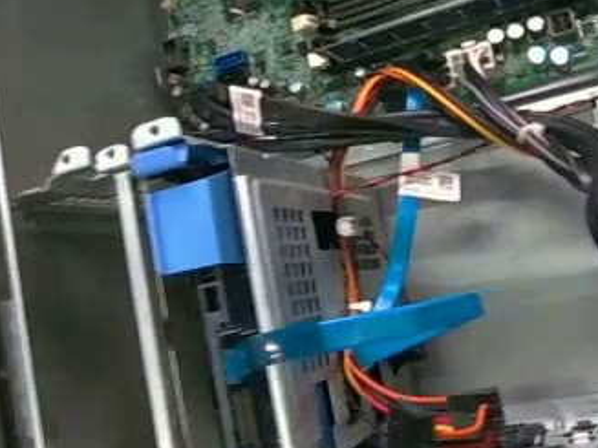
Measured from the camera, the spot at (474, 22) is 0.32 m away.
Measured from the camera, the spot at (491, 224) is 0.34 m away.
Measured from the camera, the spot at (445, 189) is 0.29 m away.
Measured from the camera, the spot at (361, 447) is 0.28 m away.
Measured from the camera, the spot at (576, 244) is 0.33 m away.
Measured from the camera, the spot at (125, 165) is 0.24 m away.
